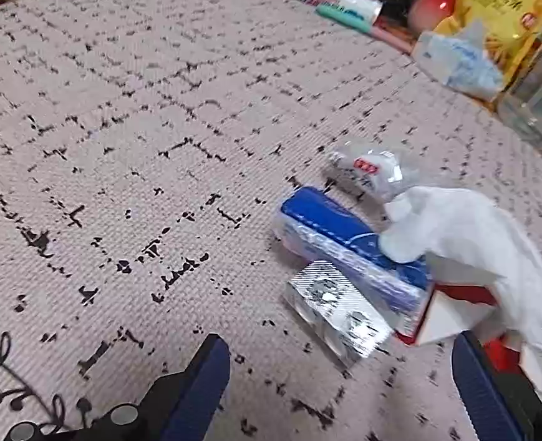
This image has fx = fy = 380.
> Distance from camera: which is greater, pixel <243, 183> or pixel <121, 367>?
Pixel <243, 183>.
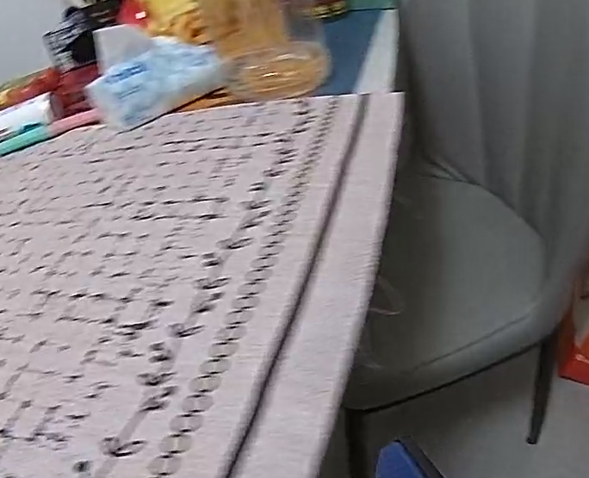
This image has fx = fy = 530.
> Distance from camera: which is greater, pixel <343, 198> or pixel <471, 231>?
Pixel <471, 231>.
